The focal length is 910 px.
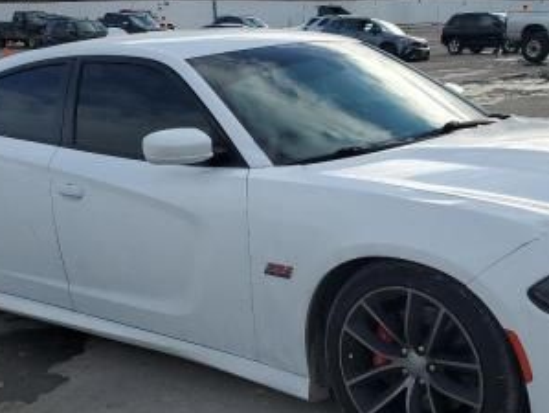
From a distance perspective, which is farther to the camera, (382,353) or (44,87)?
(44,87)

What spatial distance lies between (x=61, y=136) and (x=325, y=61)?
4.21 ft

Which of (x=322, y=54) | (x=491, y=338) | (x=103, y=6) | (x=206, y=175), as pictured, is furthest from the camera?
(x=103, y=6)

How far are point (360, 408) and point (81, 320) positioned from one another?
5.33ft

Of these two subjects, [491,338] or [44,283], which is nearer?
[491,338]

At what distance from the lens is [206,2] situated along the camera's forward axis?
57.5 m

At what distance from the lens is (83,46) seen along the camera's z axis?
4530mm

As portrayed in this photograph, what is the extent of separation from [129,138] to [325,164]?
1.02m

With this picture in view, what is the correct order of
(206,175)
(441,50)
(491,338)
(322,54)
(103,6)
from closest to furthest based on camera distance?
(491,338)
(206,175)
(322,54)
(441,50)
(103,6)

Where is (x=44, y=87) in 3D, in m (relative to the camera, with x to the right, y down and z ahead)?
(-1.12, -0.58, 4.56)

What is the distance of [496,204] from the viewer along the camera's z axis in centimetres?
289

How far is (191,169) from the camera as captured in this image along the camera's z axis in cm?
370

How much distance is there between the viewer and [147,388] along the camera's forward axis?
403 cm

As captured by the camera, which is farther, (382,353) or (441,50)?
(441,50)

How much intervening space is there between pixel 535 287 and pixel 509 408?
0.41 m

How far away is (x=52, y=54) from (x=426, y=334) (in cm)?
255

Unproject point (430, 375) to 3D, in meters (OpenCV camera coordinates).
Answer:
(0.53, 0.57, 3.02)

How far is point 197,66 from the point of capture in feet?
13.0

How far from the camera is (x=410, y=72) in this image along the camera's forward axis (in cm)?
457

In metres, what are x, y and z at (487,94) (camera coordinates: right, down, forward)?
(4.16, -2.19, 17.73)

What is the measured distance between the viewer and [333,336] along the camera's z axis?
323cm

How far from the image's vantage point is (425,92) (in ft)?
14.3

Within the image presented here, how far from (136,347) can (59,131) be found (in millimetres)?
1112
